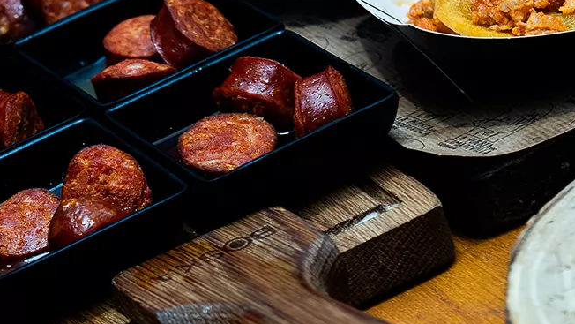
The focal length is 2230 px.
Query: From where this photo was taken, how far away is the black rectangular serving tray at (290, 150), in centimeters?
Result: Around 68.4 cm.
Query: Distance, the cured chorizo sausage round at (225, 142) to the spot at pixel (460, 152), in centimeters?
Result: Close to 7.3 cm.
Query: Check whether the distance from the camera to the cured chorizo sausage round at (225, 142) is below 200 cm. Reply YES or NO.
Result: YES
